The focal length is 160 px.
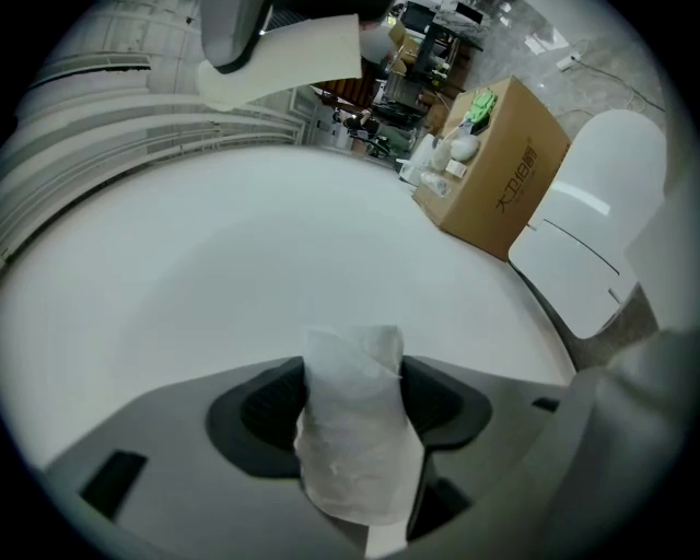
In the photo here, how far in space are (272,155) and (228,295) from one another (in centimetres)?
136.1

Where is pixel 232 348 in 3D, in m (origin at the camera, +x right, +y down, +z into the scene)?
(-0.134, 0.081, 0.152)

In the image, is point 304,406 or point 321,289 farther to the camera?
point 321,289

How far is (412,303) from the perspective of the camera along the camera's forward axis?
0.989 feet

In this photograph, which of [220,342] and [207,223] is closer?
[220,342]

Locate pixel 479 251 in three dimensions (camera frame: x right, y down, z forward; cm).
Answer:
(59.1, -11.9, 64.6)

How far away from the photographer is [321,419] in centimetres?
7.6

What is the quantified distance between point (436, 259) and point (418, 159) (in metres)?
1.732

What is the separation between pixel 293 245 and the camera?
31.5 centimetres

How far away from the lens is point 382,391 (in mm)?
78

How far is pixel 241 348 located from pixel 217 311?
63 mm

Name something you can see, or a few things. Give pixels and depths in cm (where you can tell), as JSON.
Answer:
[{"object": "cardboard box", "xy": [498, 181]}, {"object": "bare white wall", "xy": [220, 264], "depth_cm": 22.4}]

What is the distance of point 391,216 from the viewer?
2.038 feet

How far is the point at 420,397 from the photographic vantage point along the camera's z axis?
0.068m

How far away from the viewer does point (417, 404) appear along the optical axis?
6.9cm

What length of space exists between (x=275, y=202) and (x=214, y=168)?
552 mm

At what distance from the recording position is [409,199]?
0.945 metres

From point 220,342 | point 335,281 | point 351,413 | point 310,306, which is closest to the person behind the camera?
point 351,413
